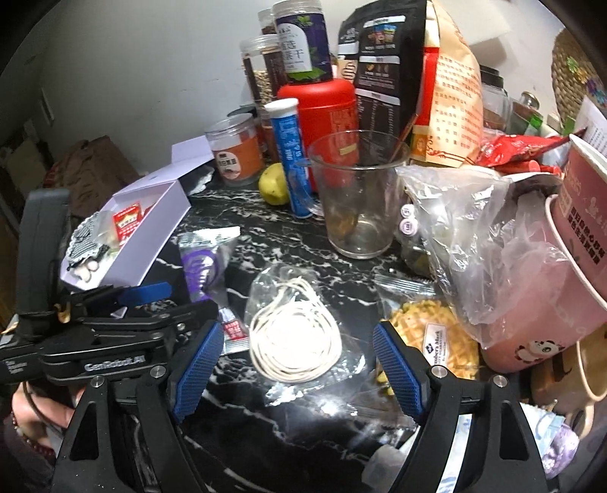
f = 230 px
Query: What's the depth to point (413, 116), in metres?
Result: around 0.163 metres
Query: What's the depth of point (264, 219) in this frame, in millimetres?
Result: around 307 millimetres
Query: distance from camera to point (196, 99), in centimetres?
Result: around 50.2 centimetres
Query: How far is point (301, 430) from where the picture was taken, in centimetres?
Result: around 14.2 centimetres
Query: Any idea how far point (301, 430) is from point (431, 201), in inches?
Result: around 7.1 inches
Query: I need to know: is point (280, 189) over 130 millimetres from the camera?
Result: yes
